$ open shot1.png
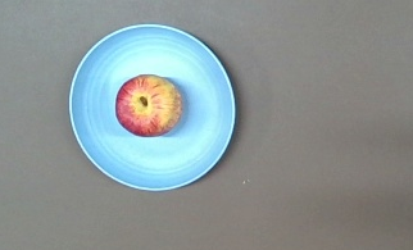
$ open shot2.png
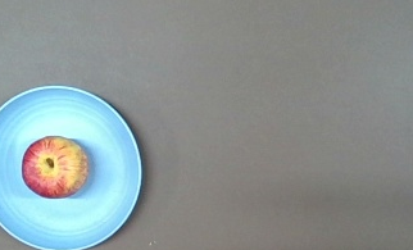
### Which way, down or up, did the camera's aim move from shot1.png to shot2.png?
up

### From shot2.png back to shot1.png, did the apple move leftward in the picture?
no

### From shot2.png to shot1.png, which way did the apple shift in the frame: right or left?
right

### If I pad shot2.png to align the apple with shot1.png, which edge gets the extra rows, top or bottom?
bottom

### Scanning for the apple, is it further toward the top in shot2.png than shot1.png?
no

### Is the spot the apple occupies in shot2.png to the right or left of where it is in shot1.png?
left

